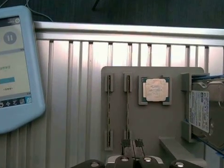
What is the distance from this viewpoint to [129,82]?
342mm

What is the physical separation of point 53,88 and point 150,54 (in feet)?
0.685

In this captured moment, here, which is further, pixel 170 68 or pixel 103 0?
pixel 103 0

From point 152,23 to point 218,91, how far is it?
103.7 cm

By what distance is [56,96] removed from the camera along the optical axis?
0.371m

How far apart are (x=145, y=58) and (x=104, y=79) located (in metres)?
0.093

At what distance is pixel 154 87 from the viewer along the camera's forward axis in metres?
0.347

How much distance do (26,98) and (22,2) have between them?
1.138 m

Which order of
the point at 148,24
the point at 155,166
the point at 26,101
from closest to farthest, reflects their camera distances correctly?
1. the point at 155,166
2. the point at 26,101
3. the point at 148,24

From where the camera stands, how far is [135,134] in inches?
14.19

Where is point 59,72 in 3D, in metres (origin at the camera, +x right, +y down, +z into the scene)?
(-0.104, -0.023, 0.373)

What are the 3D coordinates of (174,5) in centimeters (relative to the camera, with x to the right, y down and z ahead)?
(41.7, -52.3, 118.9)

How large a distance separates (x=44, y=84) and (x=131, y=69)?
0.584ft

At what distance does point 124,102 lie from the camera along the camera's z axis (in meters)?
0.362

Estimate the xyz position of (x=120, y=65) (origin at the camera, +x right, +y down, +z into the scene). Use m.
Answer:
(0.017, -0.037, 0.370)

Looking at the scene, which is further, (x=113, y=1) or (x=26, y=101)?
(x=113, y=1)

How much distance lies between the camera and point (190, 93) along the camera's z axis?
33.0 centimetres

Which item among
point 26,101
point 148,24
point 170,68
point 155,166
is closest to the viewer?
point 155,166

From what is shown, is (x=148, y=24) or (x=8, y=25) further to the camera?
(x=148, y=24)

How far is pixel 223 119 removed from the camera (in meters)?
0.227

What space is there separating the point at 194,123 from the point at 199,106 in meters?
0.036

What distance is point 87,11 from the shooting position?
1.200 metres

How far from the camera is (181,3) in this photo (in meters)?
1.189
